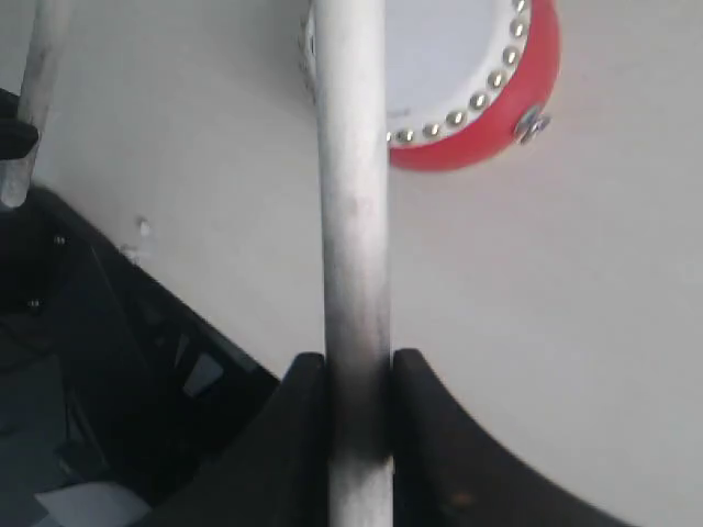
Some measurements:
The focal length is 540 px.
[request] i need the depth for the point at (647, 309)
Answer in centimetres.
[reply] 30.9 centimetres.
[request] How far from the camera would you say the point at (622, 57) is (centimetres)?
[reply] 32.2 centimetres.
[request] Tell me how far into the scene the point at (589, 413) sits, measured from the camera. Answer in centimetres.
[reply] 32.0 centimetres.
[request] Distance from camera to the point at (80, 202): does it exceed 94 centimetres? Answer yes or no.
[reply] No.
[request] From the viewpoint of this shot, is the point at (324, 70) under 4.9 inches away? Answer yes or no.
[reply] Yes.
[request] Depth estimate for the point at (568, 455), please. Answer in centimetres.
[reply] 32.5 centimetres.
